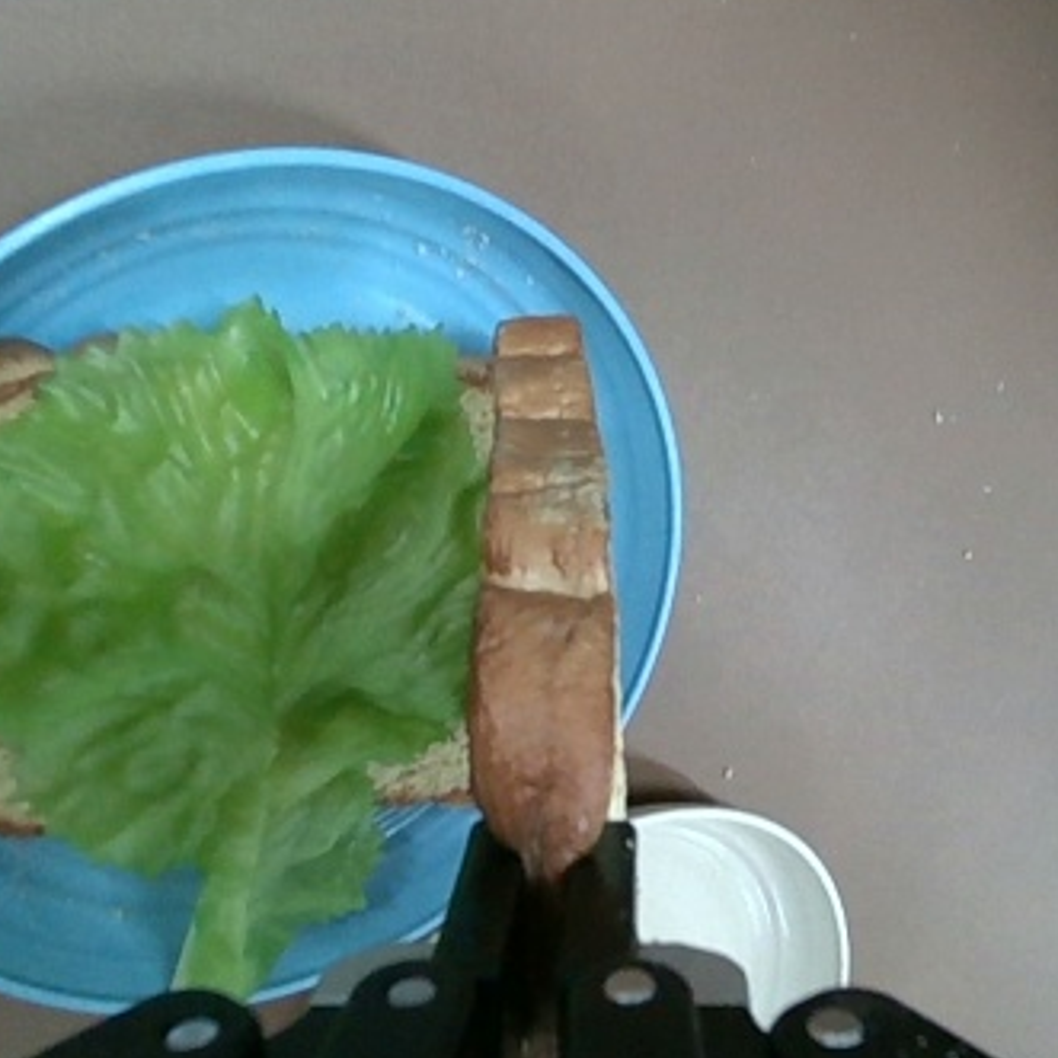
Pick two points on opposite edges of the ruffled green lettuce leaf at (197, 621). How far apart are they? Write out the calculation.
Actual size ≈ 11.3 cm
Edge pixels: (171, 869), (231, 307)
Apparent size = √((231 − 171)² + (869 − 307)²) = 565 px
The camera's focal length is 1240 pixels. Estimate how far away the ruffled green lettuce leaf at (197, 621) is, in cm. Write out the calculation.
Distance = focal length × actual size / apparent size = 1240 × 11.3 / 565 = 24.8 cm
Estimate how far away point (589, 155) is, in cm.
31.0
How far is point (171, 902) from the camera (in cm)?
28.3
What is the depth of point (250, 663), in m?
0.24
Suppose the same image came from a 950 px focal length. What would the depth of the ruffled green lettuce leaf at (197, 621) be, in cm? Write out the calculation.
Distance = focal length × actual size / apparent size = 950 × 11.3 / 565 = 19.0 cm
